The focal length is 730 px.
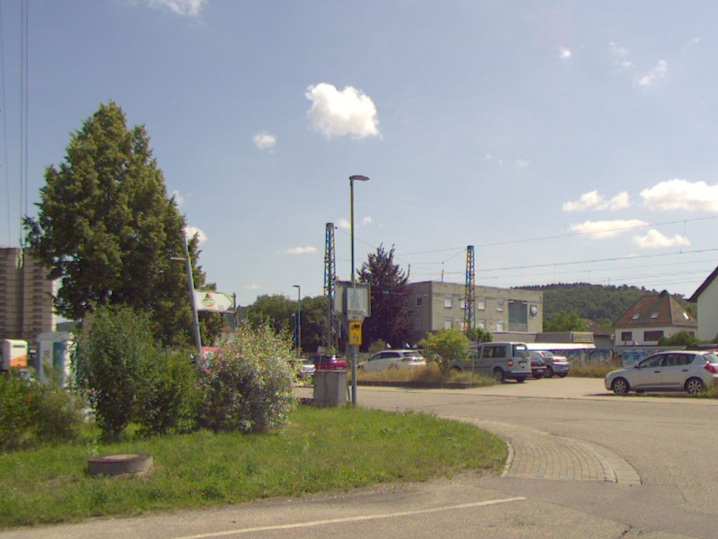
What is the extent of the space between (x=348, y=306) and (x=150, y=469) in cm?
1180

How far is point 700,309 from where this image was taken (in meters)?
62.6

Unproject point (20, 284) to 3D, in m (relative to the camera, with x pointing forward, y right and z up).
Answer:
(39.87, -18.16, -0.86)

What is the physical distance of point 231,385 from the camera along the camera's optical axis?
15.0m

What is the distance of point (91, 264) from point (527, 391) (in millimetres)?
17116

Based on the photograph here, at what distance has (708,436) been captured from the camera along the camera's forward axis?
1325cm

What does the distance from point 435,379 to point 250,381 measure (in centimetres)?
1859

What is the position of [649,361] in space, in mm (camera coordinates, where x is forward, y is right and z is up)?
(24816, 10152, -3077)

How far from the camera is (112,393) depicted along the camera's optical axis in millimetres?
13523

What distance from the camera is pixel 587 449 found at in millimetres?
11506

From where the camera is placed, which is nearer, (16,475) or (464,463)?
(16,475)

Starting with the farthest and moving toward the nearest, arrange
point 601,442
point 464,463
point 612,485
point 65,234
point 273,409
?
point 65,234, point 273,409, point 601,442, point 464,463, point 612,485

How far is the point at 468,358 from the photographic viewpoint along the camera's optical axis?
113 feet

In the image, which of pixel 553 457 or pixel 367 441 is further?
pixel 367 441

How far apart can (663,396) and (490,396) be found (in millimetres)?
5474

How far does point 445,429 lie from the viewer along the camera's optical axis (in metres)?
14.0

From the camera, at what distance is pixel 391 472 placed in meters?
9.59

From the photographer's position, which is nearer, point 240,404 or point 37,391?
point 37,391

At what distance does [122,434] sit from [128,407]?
0.49 meters

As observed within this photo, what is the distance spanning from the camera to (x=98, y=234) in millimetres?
28174

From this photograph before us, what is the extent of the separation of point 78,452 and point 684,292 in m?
63.1

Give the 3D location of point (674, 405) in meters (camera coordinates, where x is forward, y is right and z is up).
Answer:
(19.77, 8.84, -3.65)

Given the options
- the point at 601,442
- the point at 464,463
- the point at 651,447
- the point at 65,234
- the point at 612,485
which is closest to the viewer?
the point at 612,485
